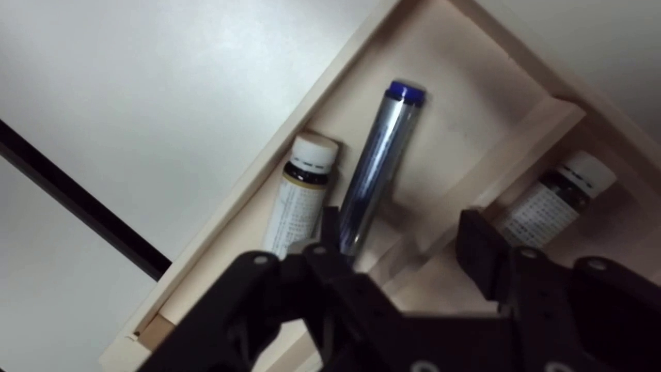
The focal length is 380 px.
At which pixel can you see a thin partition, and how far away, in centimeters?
[537, 139], 16.4 centimeters

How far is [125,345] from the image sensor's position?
227 millimetres

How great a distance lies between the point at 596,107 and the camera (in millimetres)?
152

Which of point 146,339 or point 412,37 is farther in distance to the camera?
point 146,339

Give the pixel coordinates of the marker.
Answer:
(379, 160)

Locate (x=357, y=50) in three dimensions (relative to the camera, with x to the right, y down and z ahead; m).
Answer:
(0.011, -0.058, 0.160)

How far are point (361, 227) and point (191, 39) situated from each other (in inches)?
5.10

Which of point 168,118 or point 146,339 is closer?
point 168,118

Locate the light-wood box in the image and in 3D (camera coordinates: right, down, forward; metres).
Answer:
(289, 134), at (-0.020, -0.025, 0.178)

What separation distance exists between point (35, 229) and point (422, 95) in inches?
9.90

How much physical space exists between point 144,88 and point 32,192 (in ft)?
0.347

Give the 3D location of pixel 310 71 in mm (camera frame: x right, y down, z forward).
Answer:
(-11, -59, 191)

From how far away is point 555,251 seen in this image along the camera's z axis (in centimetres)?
20.0

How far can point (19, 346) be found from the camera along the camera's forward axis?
27.8 centimetres

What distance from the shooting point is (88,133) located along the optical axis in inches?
8.60

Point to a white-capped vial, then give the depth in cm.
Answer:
(299,206), 18.9 cm

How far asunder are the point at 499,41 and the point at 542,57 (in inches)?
0.89

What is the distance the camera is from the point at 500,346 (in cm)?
8.7

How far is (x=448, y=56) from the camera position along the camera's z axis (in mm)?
177

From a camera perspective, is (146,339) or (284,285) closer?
(284,285)

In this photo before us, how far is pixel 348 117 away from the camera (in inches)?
7.57
